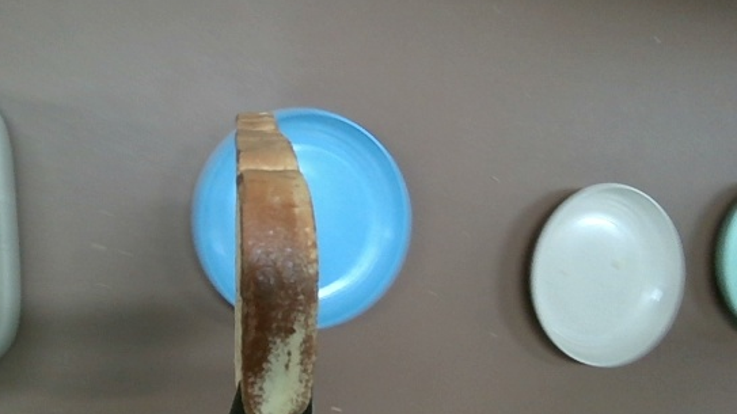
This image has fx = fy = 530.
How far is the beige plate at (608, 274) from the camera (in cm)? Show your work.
Real size ≈ 20.0 cm
Edge pixels: (606, 183), (606, 367)
Size in pixels = 367 − 183 = 184 px
Depth = focal length × real size ÷ size in pixels = 530 × 20.0 ÷ 184 = 57.6 cm
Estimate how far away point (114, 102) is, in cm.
45.1
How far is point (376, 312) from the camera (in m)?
0.520
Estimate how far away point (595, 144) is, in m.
0.580
